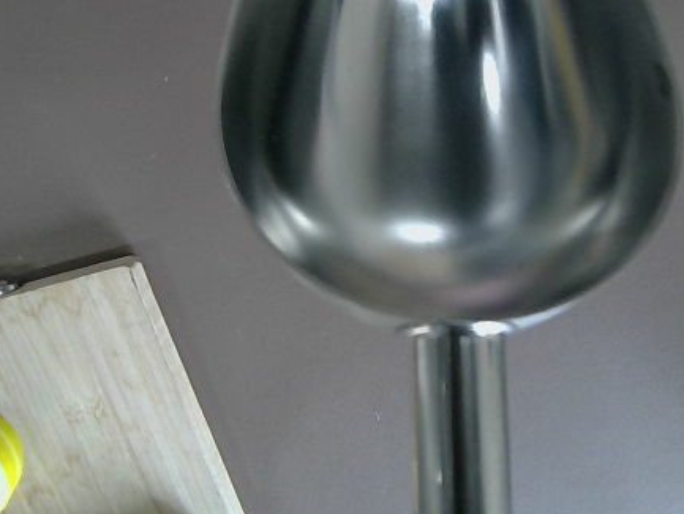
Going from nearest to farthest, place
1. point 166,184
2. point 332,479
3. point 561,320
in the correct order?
point 166,184
point 561,320
point 332,479

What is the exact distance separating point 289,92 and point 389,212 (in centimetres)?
2.4

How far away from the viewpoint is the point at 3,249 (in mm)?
383

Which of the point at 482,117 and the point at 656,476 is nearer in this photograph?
the point at 482,117

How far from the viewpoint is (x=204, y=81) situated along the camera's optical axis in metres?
0.354

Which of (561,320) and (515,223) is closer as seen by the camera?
(515,223)

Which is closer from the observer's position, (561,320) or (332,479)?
(561,320)

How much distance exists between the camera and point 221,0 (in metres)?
0.342

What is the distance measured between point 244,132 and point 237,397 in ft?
1.027

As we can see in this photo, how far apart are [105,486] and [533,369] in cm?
24.5

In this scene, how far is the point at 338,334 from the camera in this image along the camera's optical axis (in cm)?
39.8

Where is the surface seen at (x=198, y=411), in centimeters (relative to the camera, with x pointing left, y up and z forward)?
(7.8, -8.5, 40.7)

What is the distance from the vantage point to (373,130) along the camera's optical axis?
0.103 metres

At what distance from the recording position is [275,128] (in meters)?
0.111

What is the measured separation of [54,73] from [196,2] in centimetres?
7.5

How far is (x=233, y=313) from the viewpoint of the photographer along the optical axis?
0.394m

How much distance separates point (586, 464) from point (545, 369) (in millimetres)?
71

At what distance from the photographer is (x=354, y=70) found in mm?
104

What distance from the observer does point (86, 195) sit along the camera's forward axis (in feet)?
1.223

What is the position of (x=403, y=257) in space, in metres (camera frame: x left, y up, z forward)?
(-0.009, 0.000, 0.104)

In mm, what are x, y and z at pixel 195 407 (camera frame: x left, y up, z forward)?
(79, -81, 404)

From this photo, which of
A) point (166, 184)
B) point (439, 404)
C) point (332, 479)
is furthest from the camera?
point (332, 479)

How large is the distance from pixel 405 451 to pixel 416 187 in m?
0.345
